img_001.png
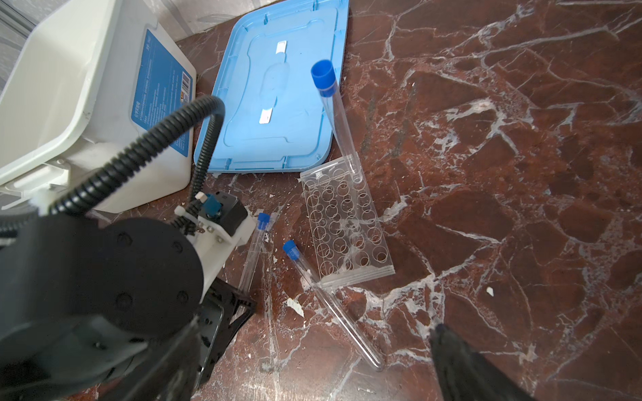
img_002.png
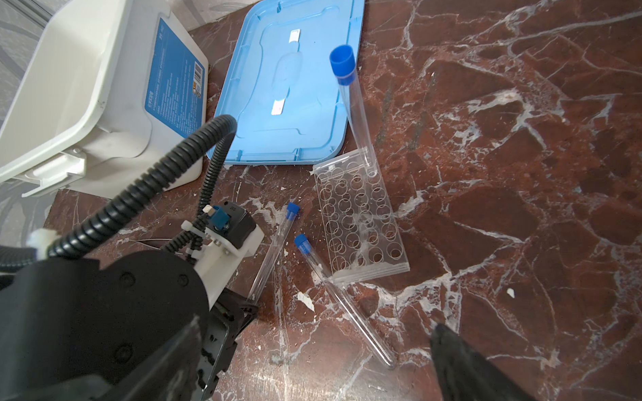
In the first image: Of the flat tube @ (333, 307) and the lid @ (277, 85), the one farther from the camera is the lid.
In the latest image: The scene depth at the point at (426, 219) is 25.8 cm.
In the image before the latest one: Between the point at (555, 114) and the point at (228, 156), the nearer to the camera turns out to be the point at (555, 114).
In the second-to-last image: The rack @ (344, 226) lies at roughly 28.6 cm from the camera.
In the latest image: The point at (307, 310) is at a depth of 27.1 cm.
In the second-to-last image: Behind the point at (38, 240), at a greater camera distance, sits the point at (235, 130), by 31.3 cm.
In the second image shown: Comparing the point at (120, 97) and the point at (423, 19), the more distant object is the point at (423, 19).
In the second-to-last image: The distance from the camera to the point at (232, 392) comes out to 26.6 cm.
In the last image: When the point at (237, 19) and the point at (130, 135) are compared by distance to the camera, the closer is the point at (130, 135).
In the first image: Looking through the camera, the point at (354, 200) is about 29.1 cm away.
